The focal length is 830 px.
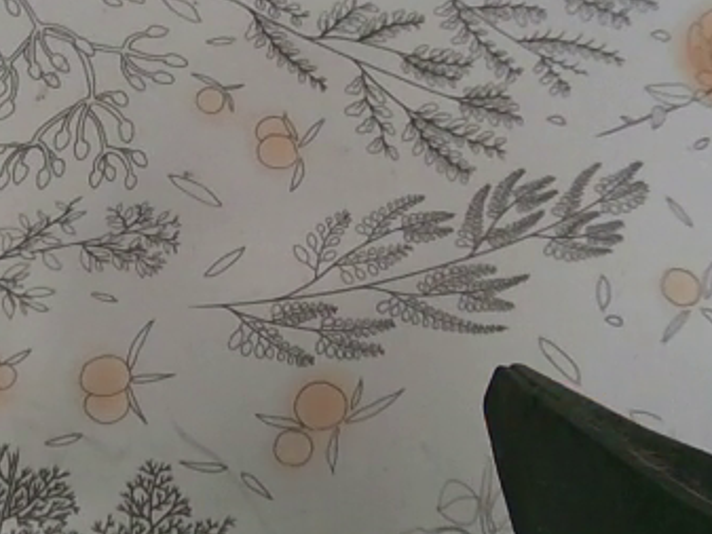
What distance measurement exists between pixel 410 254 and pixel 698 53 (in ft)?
0.305

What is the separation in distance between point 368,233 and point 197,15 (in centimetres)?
6.9

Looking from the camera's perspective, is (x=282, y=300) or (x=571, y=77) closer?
(x=282, y=300)

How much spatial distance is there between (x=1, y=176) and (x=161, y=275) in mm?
44

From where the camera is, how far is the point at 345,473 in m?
0.181

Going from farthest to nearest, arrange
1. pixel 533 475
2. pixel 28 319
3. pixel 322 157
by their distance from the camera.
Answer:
1. pixel 322 157
2. pixel 28 319
3. pixel 533 475

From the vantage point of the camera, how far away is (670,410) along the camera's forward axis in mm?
198

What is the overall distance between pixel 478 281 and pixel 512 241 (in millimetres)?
13

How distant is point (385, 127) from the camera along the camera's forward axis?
0.203 metres

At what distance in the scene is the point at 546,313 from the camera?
19.9cm

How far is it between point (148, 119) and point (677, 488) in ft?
0.464

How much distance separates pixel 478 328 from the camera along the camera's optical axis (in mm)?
195

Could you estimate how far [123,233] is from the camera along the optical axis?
185 millimetres

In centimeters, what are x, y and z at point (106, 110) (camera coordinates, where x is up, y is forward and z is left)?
(3.7, 19.2, 5.9)

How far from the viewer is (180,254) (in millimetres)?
186

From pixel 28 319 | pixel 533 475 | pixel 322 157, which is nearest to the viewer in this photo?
pixel 533 475

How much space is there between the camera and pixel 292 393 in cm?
18.3

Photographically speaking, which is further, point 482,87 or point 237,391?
point 482,87

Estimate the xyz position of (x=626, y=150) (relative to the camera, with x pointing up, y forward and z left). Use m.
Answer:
(0.028, 0.213, -0.065)

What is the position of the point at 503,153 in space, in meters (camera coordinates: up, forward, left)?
(0.027, 0.207, -0.035)

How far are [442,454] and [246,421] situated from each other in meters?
0.044

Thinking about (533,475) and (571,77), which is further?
(571,77)

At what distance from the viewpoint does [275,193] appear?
0.194m
